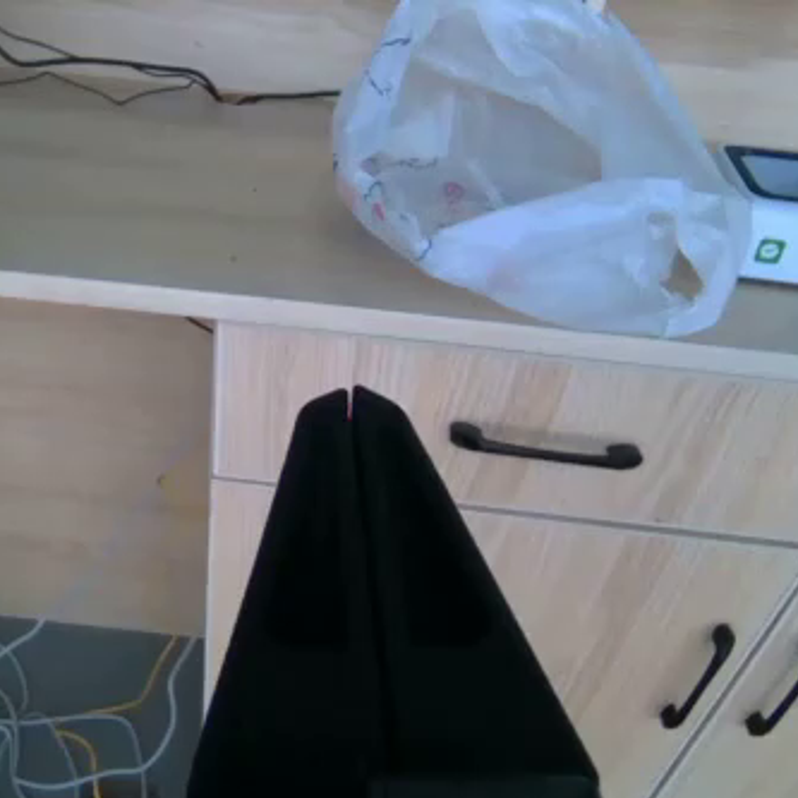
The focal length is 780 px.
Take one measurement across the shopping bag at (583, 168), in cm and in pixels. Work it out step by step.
True span ≈ 26.5 cm
Edge pixels: (334, 168), (720, 168)
Span in pixels = 720 − 334 = 386 px
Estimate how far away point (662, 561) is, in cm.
61.6
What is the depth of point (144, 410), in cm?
118.9
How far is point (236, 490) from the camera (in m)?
0.61
